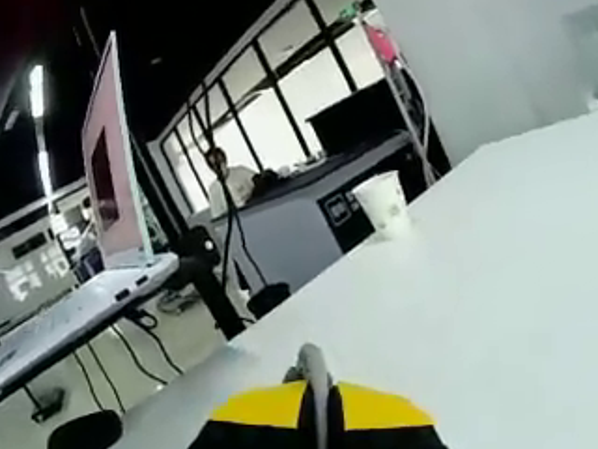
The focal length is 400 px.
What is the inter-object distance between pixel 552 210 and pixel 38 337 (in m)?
0.57

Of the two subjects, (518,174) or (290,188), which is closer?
(518,174)

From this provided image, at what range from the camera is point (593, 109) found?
982 mm

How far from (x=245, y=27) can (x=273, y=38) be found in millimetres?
390

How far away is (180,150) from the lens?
5.34 meters

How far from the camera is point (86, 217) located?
16.820ft

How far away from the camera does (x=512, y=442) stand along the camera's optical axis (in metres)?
0.15

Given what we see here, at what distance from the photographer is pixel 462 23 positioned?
1.98 meters

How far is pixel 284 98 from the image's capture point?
430.2cm

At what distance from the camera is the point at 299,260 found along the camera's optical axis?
2.35 meters

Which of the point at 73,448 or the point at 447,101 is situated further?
the point at 447,101

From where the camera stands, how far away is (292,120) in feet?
14.36

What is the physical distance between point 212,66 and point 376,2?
301.9 centimetres

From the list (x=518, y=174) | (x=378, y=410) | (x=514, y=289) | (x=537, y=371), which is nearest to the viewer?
(x=378, y=410)

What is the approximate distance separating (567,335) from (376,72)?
11.500 ft

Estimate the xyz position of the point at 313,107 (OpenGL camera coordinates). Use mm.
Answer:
(148, 1251, -4089)

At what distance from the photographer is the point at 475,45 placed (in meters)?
2.00

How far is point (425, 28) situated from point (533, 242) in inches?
89.31

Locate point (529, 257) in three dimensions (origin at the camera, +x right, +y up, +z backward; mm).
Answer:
(206, -32, -308)

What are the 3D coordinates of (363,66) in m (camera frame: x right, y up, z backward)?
(0.594, 1.460, -3.403)

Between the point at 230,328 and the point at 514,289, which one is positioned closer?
the point at 514,289

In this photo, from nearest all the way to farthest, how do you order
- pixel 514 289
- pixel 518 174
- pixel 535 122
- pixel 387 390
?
pixel 387 390 < pixel 514 289 < pixel 518 174 < pixel 535 122

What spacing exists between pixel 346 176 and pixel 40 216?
4.66m
